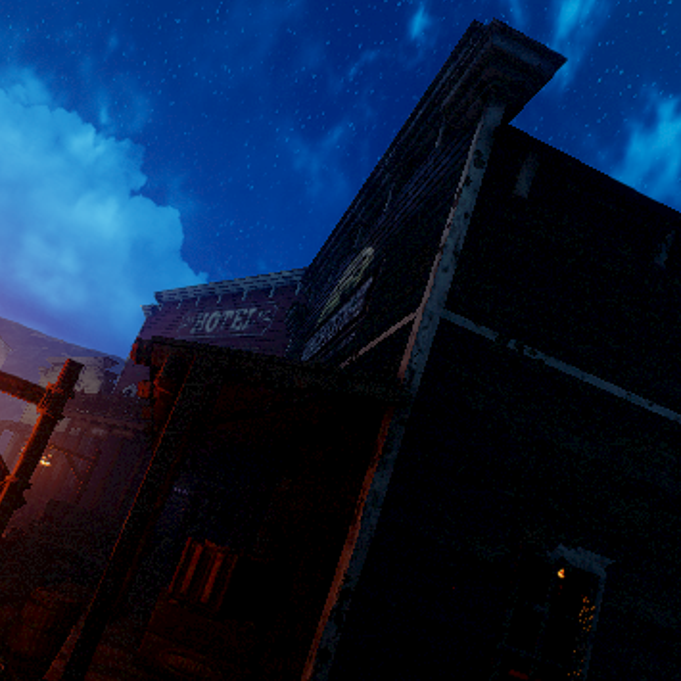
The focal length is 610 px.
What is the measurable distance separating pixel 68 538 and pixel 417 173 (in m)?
14.2

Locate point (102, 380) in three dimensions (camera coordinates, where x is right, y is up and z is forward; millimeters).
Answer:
(-13306, -2260, 33599)

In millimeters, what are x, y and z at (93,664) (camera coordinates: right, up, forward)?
(-2144, -2794, 5065)

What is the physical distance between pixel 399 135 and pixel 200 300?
2219 centimetres

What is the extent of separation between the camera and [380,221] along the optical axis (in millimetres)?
10437

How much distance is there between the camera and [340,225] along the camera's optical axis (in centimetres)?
1288

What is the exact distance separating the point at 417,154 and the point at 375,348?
363cm

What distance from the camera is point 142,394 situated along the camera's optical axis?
690 centimetres

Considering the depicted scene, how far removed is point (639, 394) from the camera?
651 cm

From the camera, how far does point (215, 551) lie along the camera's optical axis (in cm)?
618

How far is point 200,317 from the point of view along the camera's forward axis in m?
29.7

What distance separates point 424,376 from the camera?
19.2 ft

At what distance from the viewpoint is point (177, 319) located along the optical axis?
31.3 meters

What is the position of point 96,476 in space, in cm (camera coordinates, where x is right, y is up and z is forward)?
(-1196, -666, 2921)

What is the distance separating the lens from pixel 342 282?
38.6 feet

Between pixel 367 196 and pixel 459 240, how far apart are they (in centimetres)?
527

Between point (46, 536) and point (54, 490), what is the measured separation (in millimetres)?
12713
